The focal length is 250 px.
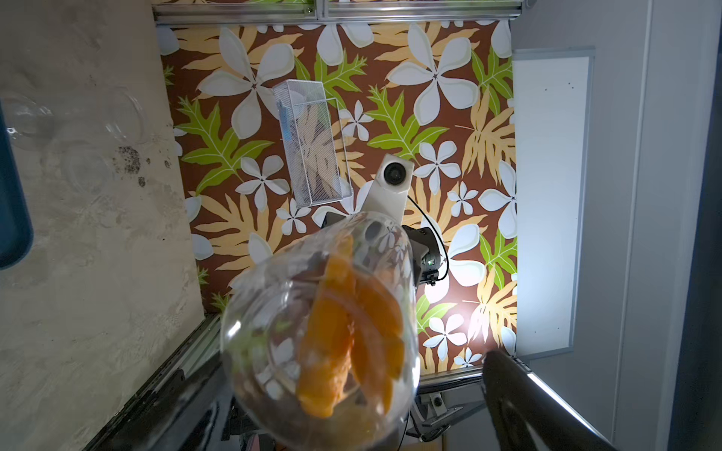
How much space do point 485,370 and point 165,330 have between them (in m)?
0.620

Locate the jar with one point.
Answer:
(265, 324)

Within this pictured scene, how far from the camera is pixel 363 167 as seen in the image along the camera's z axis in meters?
0.725

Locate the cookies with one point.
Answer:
(335, 352)

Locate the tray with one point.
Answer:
(13,202)

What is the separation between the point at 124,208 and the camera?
0.431 m

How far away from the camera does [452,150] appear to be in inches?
29.50

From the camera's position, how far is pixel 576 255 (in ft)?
2.909

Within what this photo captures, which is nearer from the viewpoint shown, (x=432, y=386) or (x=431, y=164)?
(x=431, y=164)

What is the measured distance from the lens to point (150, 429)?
0.061 meters

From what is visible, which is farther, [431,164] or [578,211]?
[578,211]

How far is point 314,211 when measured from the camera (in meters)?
0.726

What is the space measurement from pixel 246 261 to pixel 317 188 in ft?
0.931

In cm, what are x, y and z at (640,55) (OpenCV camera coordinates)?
(143.2, -80.0, 128.1)

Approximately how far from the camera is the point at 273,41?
669mm

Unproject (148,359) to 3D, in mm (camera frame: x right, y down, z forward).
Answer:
(-381, 231, 456)

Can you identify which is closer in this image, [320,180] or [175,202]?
[175,202]

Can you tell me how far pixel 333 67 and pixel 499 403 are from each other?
0.768 m

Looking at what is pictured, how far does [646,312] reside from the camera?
1.394m

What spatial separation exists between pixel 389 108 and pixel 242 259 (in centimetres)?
58.1
